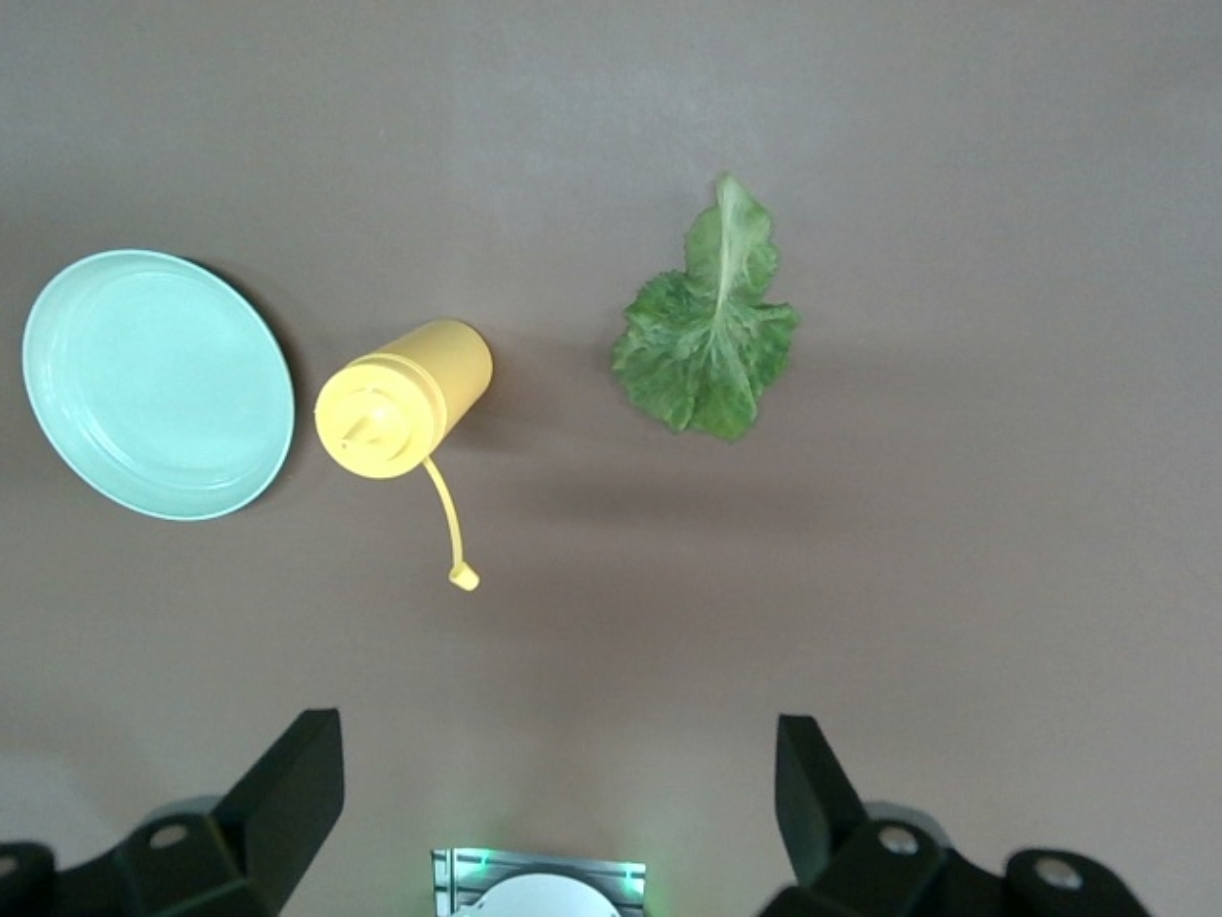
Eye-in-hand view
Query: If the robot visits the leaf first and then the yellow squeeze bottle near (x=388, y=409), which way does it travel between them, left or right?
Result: left
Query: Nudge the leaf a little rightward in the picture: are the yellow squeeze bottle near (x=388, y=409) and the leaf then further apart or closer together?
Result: further apart
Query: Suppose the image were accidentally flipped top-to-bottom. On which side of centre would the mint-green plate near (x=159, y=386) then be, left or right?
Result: left
